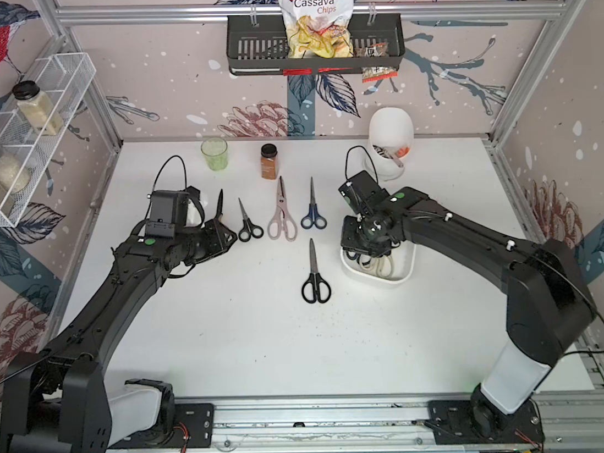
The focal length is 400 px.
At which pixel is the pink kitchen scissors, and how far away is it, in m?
(283, 222), 1.038 m
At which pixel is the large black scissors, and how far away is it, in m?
(316, 289), 0.915 m
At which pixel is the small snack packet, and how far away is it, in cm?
(369, 73), 91.4 cm
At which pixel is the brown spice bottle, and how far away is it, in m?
(269, 169), 1.100 m
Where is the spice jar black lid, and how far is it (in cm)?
(32, 100), 74.0 cm
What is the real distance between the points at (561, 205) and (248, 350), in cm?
83.2
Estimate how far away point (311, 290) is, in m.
0.92
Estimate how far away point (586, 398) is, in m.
0.79
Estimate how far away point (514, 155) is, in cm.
121.4
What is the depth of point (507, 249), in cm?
50.8
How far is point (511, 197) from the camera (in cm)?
111.5
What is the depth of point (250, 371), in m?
0.82
